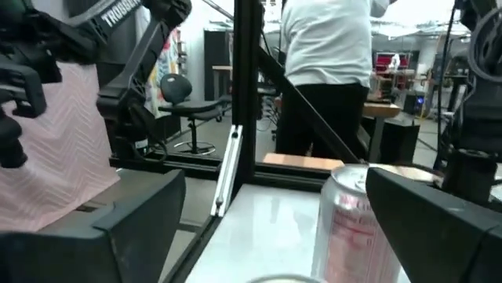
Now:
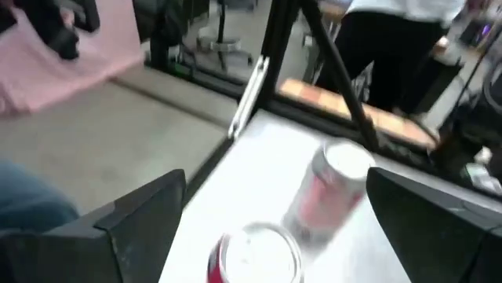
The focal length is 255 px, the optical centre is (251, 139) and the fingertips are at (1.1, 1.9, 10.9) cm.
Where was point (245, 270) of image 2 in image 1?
out of view
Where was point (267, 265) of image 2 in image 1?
out of view
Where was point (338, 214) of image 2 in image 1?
[376, 262]
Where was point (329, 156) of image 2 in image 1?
[341, 180]
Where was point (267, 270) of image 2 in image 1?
out of view
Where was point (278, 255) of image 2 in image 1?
out of view
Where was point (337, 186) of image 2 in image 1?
[368, 216]
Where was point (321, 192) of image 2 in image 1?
[349, 236]
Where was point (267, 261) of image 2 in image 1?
out of view
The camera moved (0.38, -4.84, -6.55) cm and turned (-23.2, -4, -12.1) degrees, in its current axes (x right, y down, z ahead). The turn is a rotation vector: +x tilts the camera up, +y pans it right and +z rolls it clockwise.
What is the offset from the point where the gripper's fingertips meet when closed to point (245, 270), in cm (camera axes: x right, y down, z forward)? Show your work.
Same point in image 1: out of view, so can't triangulate
Estimated depth ≈ 15.9 cm
Right of the camera = (x − centre x) × depth / focal length = (245 − 251) × 15.9 / 255 = -0.4 cm
Down from the camera = (y − centre y) × depth / focal length = (270 − 139) × 15.9 / 255 = 8.2 cm
Offset = (right, down, depth) − fingertips = (-0.4, 8.2, 15.9) − (1.1, 1.9, 10.9) = (-1.5, 6.3, 5.0) cm
Between the fingers? no
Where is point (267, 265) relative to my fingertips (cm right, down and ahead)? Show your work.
Same point in image 1: out of view, so can't triangulate
Estimated depth ≈ 16.3 cm
Right of the camera = (x − centre x) × depth / focal length = (267 − 251) × 16.3 / 255 = 1.0 cm
Down from the camera = (y − centre y) × depth / focal length = (265 − 139) × 16.3 / 255 = 8.1 cm
Offset = (right, down, depth) − fingertips = (1.0, 8.1, 16.3) − (1.1, 1.9, 10.9) = (-0.1, 6.2, 5.4) cm
Between the fingers? no
